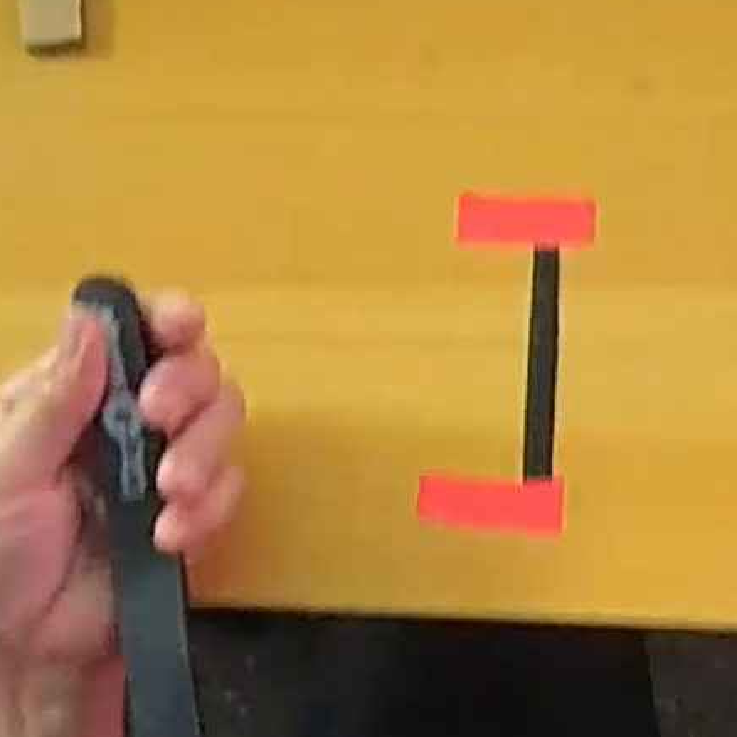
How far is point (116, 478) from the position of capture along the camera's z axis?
1.184ft

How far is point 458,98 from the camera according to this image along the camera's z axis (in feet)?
1.679

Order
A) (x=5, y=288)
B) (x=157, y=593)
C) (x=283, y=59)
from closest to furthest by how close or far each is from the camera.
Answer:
1. (x=157, y=593)
2. (x=5, y=288)
3. (x=283, y=59)

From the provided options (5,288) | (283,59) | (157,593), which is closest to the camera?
(157,593)

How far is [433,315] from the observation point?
0.519 meters

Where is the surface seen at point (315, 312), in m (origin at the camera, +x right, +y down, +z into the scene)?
(-0.022, -0.023, 0.501)

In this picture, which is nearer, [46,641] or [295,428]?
[46,641]

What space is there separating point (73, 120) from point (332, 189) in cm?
10.7

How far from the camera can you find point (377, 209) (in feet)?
1.670

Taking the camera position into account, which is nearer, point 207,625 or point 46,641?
point 46,641

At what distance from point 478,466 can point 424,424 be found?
0.030 metres

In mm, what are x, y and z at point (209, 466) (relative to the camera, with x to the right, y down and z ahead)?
(-48, 30, 363)

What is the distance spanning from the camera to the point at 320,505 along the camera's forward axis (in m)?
0.502

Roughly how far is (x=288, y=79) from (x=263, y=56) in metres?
0.013

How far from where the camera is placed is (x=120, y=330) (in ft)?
1.176

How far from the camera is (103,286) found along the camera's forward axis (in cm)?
36.0

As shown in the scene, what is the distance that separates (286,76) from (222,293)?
0.092 meters

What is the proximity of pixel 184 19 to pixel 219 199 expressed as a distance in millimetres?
71

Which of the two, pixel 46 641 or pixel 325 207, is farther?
pixel 325 207

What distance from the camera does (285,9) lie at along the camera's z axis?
49.0cm

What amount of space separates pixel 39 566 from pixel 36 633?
0.022 m

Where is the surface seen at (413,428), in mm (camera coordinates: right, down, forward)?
(19, 26, 516)

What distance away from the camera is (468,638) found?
0.505m
